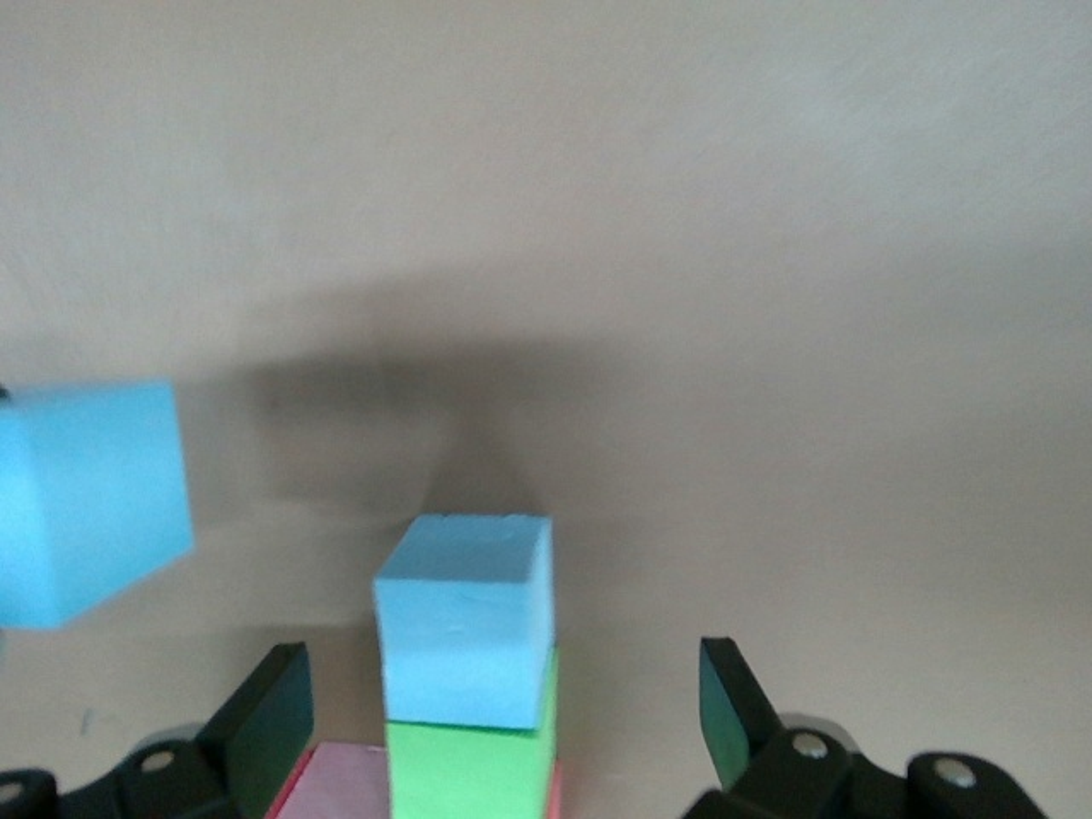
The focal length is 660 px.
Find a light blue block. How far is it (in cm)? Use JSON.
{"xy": [464, 589], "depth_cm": 22.7}
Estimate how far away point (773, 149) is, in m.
0.242
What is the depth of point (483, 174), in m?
0.253
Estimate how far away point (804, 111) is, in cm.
23.8
